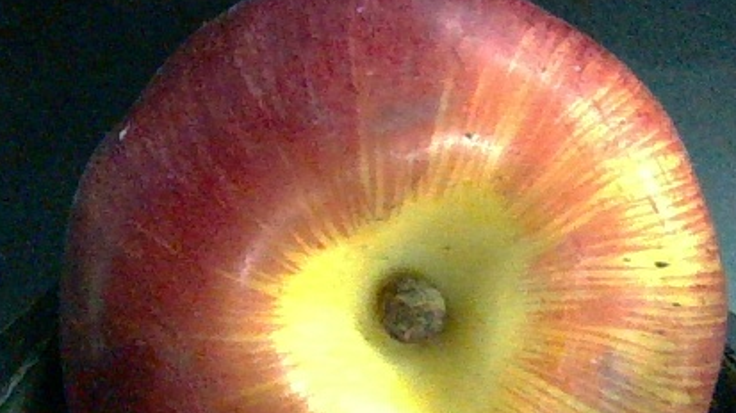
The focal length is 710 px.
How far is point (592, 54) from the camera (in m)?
0.072
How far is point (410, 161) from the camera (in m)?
0.065
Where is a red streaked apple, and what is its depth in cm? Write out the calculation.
Location: (392, 273)
Opposite edges: (68, 252), (717, 252)
Size in the image = 717 − 68 = 649 px
Actual size ≈ 6.5 cm
Depth = focal length × actual size ÷ size in the image = 710 × 6.5 ÷ 649 = 7.1 cm
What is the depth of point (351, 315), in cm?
6.7
